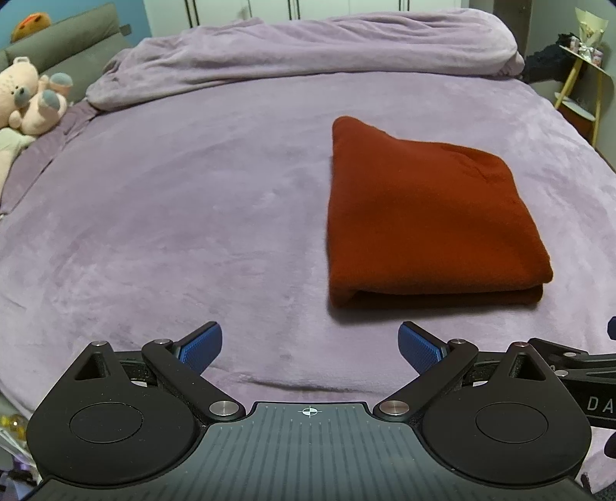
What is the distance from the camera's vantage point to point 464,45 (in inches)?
24.30

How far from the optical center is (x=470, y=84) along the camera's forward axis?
60.9 cm

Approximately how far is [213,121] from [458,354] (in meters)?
0.601

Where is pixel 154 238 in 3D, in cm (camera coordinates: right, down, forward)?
(-19.5, -1.5, 33.3)

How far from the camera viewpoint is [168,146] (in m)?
0.495

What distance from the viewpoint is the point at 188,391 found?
0.216 ft

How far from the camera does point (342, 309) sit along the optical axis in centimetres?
25.8

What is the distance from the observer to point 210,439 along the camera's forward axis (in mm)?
49

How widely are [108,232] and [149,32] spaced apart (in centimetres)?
239.5

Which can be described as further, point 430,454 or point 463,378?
point 463,378

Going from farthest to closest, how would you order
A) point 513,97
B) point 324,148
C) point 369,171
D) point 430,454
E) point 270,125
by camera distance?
point 513,97 > point 270,125 > point 324,148 > point 369,171 > point 430,454

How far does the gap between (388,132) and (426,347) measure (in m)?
0.427

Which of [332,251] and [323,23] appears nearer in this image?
[332,251]

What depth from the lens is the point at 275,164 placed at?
0.408 meters

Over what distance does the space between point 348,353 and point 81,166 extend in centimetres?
71.6

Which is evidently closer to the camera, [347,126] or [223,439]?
[223,439]

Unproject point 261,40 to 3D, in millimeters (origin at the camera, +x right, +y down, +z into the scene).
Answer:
(-145, -653, 719)

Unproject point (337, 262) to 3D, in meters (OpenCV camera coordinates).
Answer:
(0.026, 0.010, 0.255)

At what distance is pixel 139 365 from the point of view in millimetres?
80

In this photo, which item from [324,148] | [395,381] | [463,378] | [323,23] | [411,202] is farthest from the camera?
[323,23]

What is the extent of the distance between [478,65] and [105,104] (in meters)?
1.239

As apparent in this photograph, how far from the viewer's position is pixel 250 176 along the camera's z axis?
395mm

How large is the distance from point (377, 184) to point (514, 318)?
0.192 m
